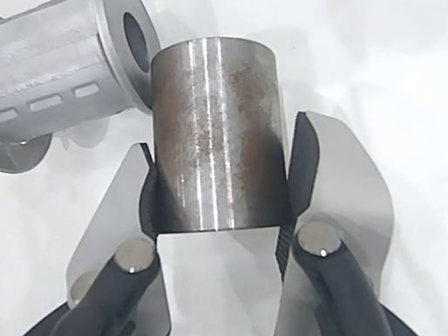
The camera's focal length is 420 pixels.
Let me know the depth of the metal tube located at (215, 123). ~4.2 in.
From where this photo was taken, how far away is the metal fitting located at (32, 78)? ~4.9 in.
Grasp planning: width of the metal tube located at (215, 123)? ~1.4 in.
